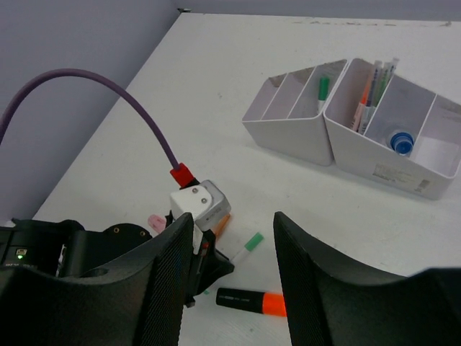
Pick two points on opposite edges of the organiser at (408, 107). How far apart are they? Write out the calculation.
True span ≈ 12.9 cm
Edge pixels: (373, 179), (415, 84)
Span in pixels = √((415 - 373)² + (179 - 84)²) = 104 px
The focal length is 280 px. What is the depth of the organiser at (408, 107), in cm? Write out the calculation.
Distance = focal length · true span / span in pixels = 280 · 12.9 / 104 = 34.7 cm
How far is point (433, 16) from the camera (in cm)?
49.4
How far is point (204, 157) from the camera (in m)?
0.545
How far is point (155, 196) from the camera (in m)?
0.549
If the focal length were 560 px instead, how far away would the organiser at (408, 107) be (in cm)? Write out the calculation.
Distance = focal length · true span / span in pixels = 560 · 12.9 / 104 = 69.5 cm
